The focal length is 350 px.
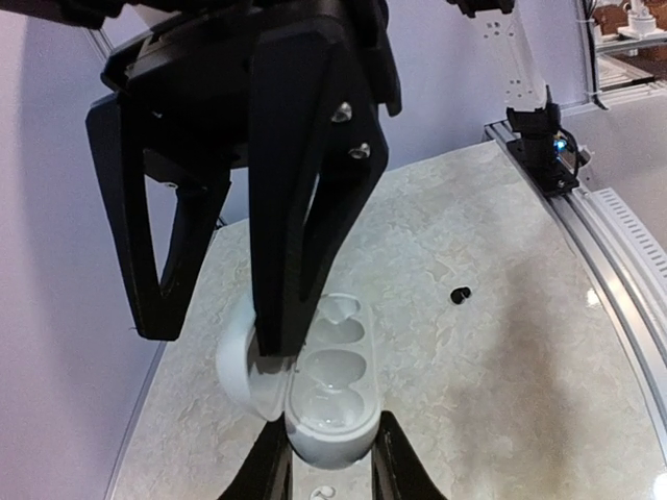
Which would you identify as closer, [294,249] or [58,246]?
[294,249]

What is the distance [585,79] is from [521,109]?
383mm

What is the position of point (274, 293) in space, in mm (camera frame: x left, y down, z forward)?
(13, 11, 80)

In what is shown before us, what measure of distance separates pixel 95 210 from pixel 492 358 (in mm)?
697

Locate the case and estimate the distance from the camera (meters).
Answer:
(331, 391), 0.082 meters

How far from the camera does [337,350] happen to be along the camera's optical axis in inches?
3.68

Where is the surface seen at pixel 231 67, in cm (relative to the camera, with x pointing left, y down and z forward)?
(2.7, -4.8, 8.5)

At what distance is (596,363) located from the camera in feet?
0.95

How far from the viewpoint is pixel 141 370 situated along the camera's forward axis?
58.1 cm

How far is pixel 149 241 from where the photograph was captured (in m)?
0.10

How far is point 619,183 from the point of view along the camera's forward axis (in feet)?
1.45

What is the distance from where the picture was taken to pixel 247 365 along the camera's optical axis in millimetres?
80

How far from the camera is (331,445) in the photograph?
7.1cm

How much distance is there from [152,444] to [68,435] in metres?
0.14

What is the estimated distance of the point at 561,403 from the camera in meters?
0.28

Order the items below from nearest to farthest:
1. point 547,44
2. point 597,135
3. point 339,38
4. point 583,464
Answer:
1. point 339,38
2. point 583,464
3. point 597,135
4. point 547,44

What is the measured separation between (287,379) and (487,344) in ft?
1.16

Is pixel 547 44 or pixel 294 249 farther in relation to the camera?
pixel 547 44
